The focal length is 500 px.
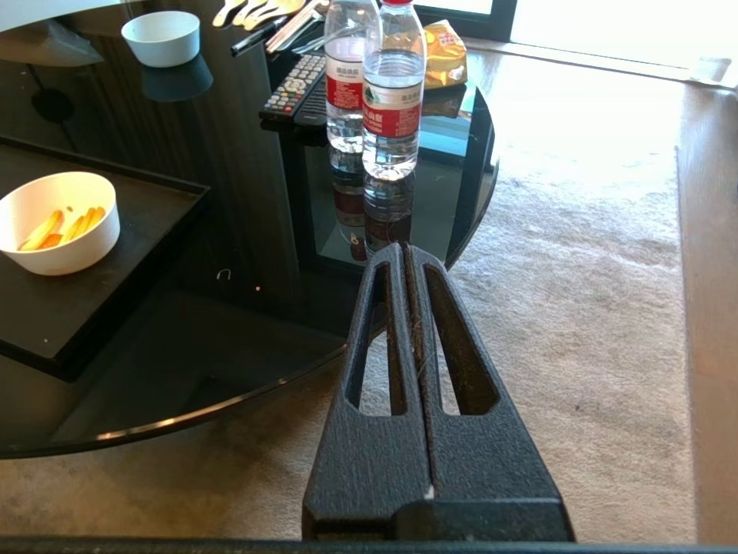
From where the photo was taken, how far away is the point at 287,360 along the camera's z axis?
0.424 m

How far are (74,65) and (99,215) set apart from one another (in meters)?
0.426

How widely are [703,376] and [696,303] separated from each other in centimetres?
18.5

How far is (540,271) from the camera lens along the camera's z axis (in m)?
1.092

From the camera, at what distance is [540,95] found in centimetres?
158.7

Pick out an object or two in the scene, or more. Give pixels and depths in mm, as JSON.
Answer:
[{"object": "dish", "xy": [54, 221], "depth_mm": 528}]

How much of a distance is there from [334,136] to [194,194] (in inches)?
7.12

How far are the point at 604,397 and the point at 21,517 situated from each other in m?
0.983

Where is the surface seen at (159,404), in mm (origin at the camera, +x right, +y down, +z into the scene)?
(-169, 103, 396)

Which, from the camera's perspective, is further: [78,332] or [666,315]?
[666,315]

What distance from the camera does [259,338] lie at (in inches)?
17.34

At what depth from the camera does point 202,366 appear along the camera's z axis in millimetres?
419

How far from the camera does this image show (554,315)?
100.5cm

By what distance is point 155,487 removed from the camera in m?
0.780

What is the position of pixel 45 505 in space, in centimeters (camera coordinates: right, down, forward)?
(-50.8, 35.8, 76.4)

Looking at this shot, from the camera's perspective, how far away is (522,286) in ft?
3.485

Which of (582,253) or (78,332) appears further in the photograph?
(582,253)

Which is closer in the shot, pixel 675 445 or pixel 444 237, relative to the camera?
pixel 444 237
